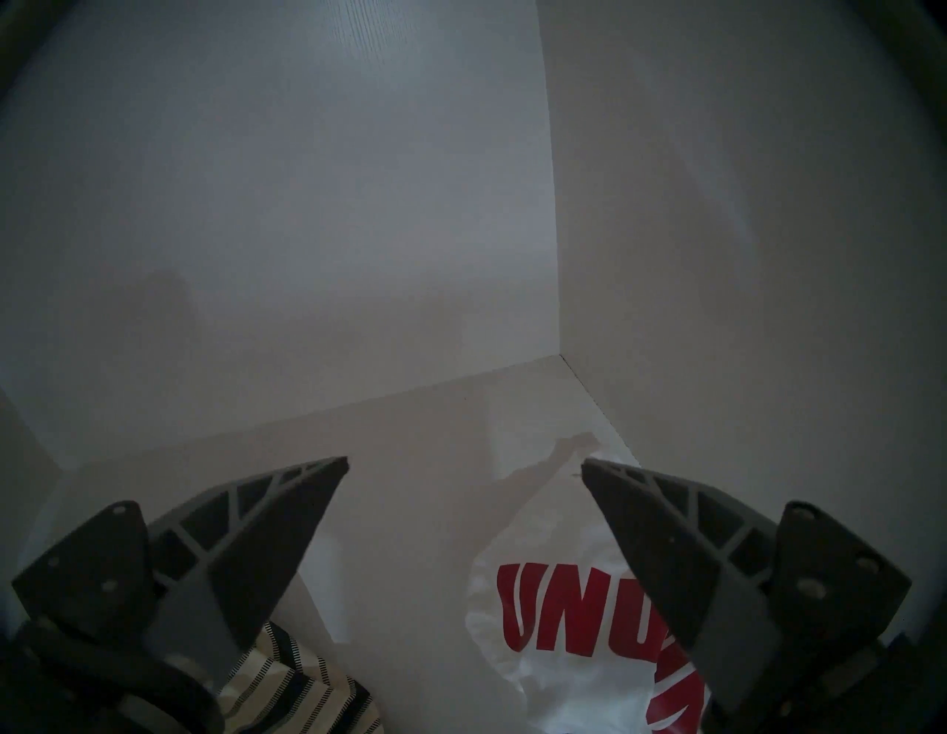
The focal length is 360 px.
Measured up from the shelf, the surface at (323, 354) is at 10 cm.
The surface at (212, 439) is 0 cm above the shelf.
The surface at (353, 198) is 28 cm above the shelf.
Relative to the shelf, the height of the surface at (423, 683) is 0 cm.
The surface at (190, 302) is 21 cm above the shelf.
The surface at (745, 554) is 25 cm above the shelf.
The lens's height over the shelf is 33 cm.
